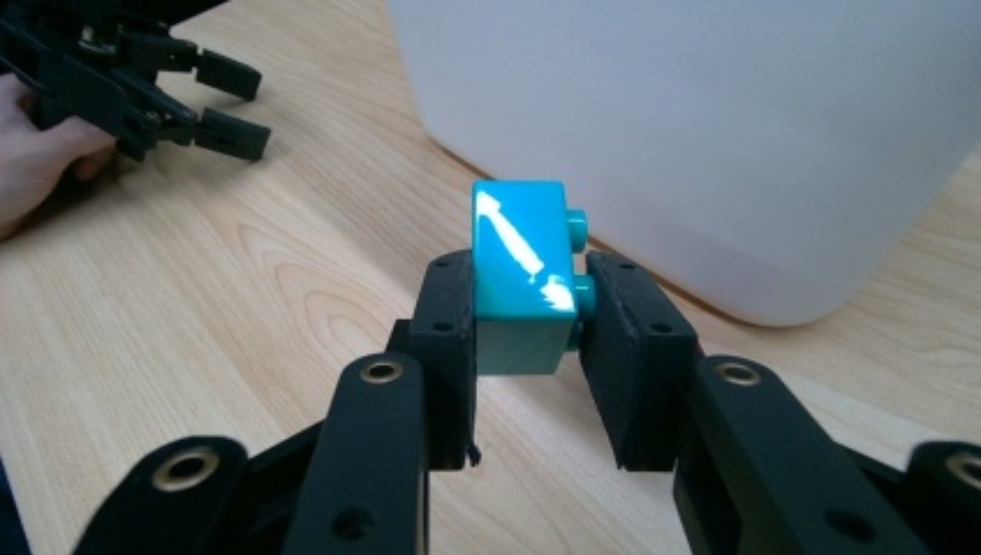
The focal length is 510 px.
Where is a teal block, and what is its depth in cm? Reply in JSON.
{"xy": [524, 278], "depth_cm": 9.9}
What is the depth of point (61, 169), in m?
0.288
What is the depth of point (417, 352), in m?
0.076
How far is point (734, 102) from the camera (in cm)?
13.9
